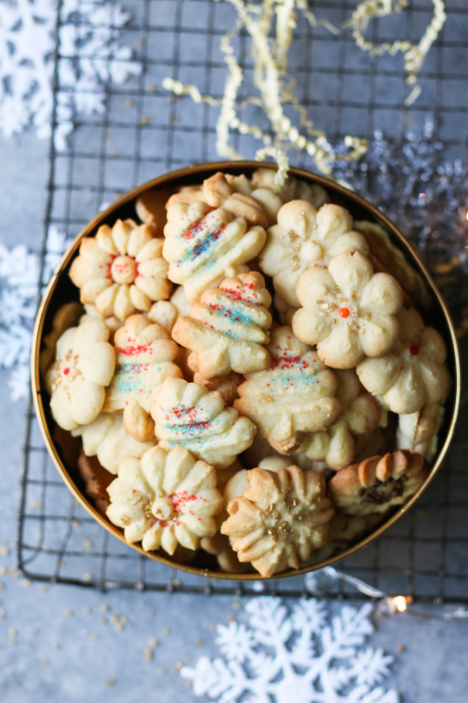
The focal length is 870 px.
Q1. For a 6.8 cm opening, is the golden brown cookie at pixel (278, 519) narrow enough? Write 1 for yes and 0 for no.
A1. 1

